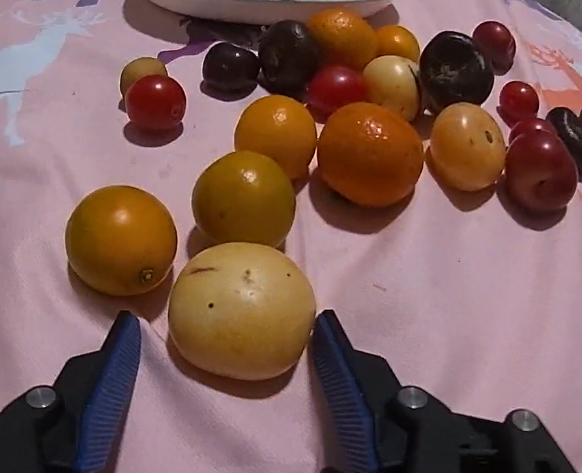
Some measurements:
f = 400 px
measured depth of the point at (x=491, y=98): 0.25 metres
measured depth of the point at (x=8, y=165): 0.16 metres
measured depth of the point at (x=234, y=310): 0.10 metres
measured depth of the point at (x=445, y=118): 0.17 metres
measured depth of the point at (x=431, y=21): 0.33 metres
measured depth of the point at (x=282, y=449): 0.10 metres
